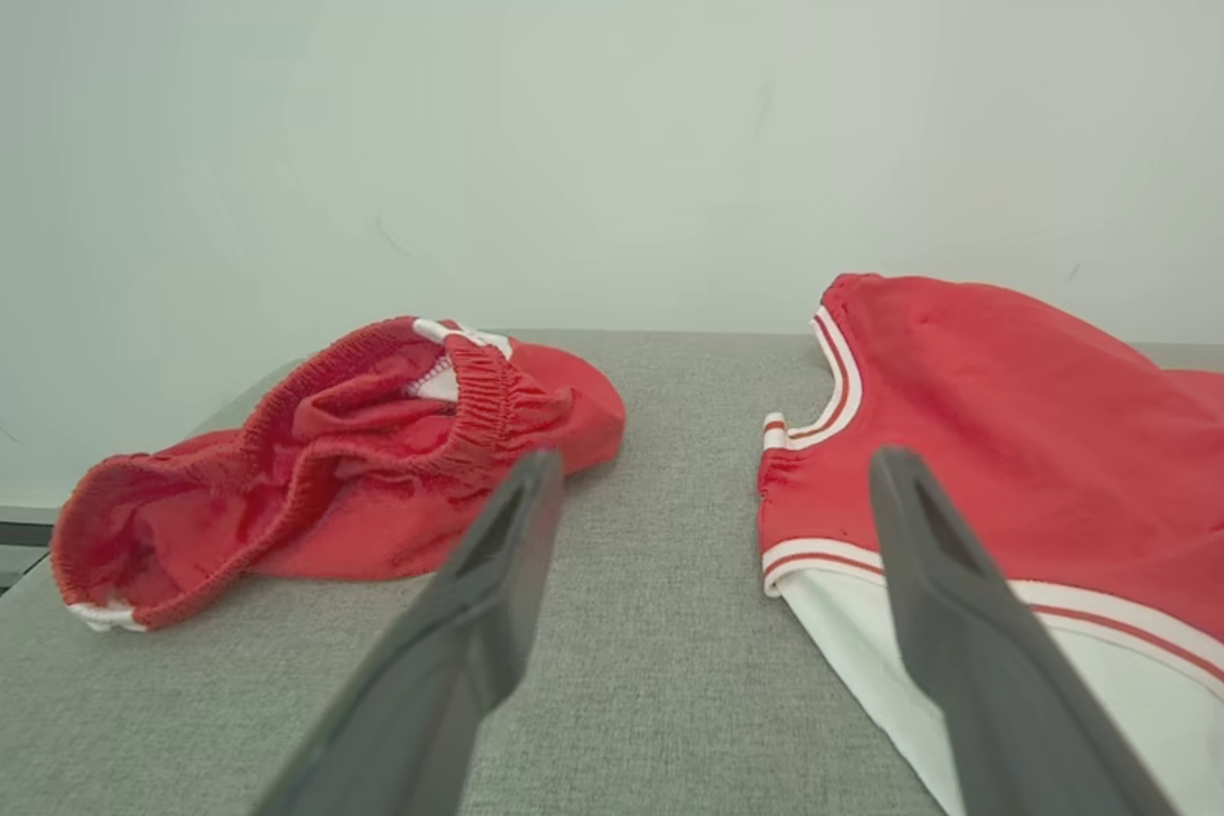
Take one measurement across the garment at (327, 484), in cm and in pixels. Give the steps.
True size ≈ 21.6 cm
Edges: (77, 614), (575, 357)
Size in pixels = sqrt((575 - 77)^2 + (614 - 357)^2) = 560 px
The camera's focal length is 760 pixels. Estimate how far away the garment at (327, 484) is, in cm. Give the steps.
Depth = focal length * true size / size in pixels = 760 * 21.6 / 560 = 29.3 cm
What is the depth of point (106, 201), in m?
0.64
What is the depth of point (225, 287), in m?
0.68
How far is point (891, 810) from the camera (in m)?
0.21
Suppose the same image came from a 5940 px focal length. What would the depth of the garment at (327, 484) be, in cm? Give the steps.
Depth = focal length * true size / size in pixels = 5940 * 21.6 / 560 = 229.1 cm
